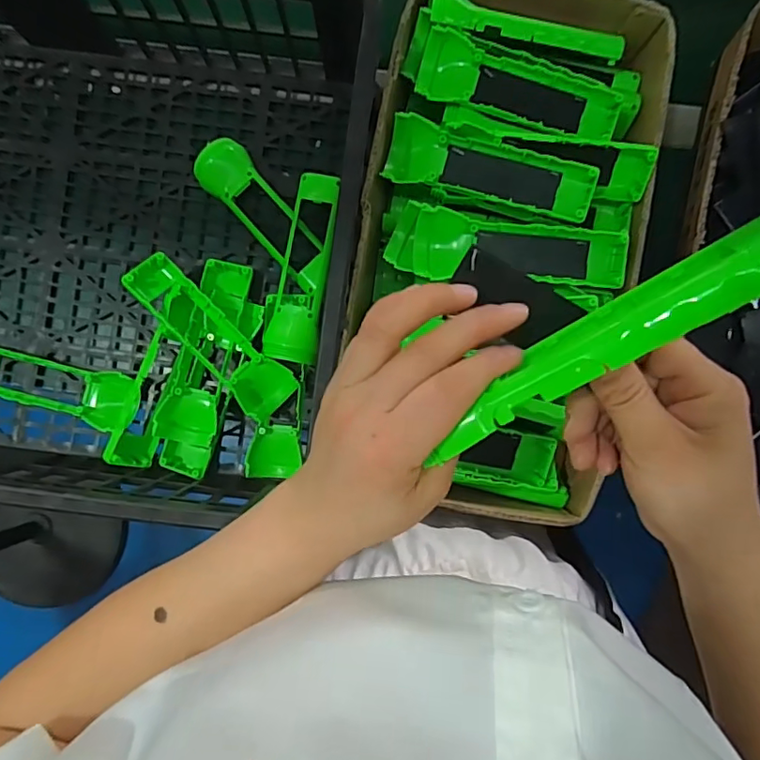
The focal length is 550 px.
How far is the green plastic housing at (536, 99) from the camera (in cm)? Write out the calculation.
Endpoints: (421, 58), (618, 119)
Physical size ≈ 16.5 cm
Size in pixels = √((618 - 421)² + (119 - 58)²) = 206 px
Distance = focal length · physical size / size in pixels = 550 · 16.5 / 206 = 44.1 cm
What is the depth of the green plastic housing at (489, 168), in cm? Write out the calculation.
Endpoints: (389, 144), (594, 194)
Physical size ≈ 16.7 cm
Size in pixels = √((594 - 389)² + (194 - 144)²) = 211 px
Distance = focal length · physical size / size in pixels = 550 · 16.7 / 211 = 43.5 cm
